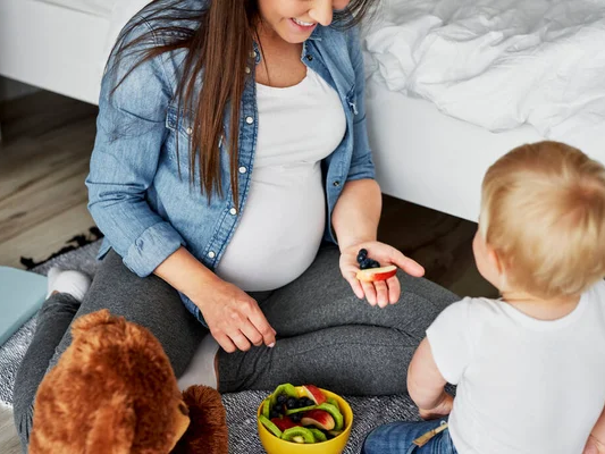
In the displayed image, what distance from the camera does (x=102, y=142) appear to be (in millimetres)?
1271

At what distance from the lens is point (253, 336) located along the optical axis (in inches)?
47.3

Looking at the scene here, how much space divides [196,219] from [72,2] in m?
1.00

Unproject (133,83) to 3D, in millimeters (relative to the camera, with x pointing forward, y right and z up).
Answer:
(1232, -254, 216)

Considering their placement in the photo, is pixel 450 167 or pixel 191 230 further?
pixel 450 167

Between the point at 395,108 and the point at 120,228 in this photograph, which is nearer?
the point at 120,228

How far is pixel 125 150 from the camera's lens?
1259mm

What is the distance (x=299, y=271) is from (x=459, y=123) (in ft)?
1.47

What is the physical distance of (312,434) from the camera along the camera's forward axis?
1.24 meters

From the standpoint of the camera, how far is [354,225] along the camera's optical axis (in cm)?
141

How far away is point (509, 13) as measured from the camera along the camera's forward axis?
167 cm

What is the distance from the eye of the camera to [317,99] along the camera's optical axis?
136 cm

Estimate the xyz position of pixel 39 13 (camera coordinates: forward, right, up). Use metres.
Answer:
(2.10, -0.68, 0.55)

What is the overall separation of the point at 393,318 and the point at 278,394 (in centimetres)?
24

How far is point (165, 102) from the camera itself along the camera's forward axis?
1.25 m

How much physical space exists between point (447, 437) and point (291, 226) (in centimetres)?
45

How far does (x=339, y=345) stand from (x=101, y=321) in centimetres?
55

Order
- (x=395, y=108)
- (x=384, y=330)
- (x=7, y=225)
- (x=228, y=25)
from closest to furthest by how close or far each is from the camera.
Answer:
(x=228, y=25) → (x=384, y=330) → (x=395, y=108) → (x=7, y=225)

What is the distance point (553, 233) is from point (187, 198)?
25.0 inches

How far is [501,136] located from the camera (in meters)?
1.55

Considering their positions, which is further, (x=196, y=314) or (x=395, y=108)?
(x=395, y=108)

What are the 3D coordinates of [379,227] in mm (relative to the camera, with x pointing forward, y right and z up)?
(2131, 202, -1)

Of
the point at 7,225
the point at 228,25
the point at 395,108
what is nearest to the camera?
the point at 228,25
